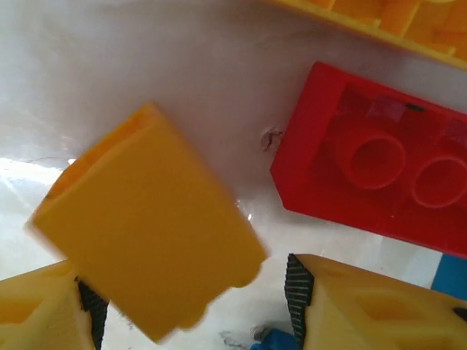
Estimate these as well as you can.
<question>Figure out the three-component gripper-frame offset to the red lego at column 374, row 158. Reply in plain English.</question>
<answer>About 3.9 cm to the right, 3.4 cm up and 0.1 cm back.</answer>
<question>What translation, sideways and vertical only, points the jaws at the orange lego at column 151, row 230? Answer in a sentence.</question>
<answer>Translate 0.9 cm to the left and 2.6 cm up.</answer>
